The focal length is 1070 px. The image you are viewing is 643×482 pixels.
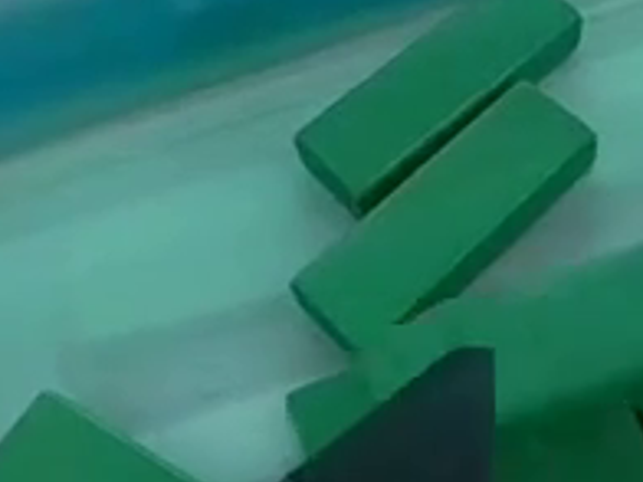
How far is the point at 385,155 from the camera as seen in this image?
9.66 inches

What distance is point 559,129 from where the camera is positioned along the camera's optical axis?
24.1 cm

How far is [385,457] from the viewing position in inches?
3.11

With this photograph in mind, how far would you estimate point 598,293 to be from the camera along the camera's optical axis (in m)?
0.211

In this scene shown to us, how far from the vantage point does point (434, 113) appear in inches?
9.76

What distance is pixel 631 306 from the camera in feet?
0.685

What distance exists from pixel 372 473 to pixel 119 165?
0.202m

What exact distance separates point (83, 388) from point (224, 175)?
0.189 feet

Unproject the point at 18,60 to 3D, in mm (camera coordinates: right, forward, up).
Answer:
(-67, 261, 41)

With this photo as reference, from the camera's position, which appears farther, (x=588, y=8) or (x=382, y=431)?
(x=588, y=8)

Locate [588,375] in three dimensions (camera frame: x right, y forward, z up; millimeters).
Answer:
(52, 204, -27)

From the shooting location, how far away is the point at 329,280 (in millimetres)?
235

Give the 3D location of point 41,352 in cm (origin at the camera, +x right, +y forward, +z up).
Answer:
(-5.9, 25.2, -2.4)

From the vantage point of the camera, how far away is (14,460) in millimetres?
229

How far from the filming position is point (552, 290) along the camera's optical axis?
0.700 ft

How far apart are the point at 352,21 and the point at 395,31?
0.036 ft

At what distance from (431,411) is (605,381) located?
0.126 metres

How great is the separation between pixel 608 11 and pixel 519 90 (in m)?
0.044

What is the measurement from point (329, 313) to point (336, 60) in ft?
0.239
